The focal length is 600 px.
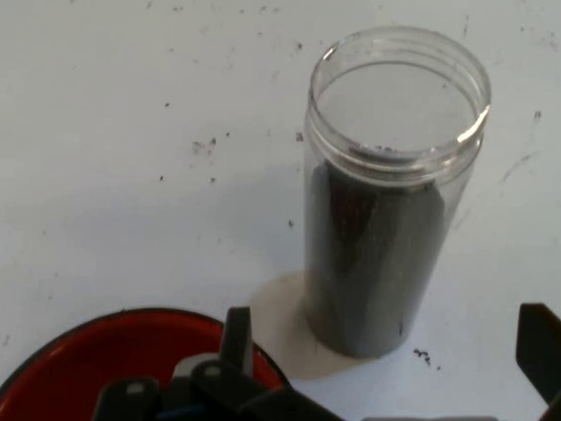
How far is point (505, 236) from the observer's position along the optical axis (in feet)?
1.250

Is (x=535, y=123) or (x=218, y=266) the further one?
(x=535, y=123)

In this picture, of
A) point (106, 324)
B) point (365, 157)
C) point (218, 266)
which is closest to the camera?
point (365, 157)

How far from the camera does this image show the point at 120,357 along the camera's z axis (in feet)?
1.003

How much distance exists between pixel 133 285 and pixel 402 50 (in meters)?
0.228

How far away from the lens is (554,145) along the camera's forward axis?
1.370 feet

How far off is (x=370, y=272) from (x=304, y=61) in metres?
0.257

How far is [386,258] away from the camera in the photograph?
25.0 cm

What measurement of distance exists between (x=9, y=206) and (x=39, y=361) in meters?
0.159

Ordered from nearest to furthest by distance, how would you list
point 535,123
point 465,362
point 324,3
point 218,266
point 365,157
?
point 365,157
point 465,362
point 218,266
point 535,123
point 324,3

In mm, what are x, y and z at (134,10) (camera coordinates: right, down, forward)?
(-124, -170, 515)

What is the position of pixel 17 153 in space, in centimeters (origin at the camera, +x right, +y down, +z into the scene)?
(-19.0, -4.2, 43.5)

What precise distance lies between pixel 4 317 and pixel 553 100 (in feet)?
1.309

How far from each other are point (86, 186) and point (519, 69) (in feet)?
1.077

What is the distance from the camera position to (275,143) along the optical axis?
16.95 inches

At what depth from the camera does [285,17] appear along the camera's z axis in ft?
1.646

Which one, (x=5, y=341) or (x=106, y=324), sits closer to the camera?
(x=106, y=324)

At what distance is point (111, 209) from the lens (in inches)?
15.94

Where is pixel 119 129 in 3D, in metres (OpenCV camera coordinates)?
(-0.119, -0.060, 0.444)

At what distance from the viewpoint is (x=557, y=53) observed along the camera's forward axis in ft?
1.524

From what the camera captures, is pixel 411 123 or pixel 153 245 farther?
pixel 153 245

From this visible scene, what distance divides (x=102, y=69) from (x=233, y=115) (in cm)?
11.7

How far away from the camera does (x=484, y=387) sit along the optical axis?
33.0 cm
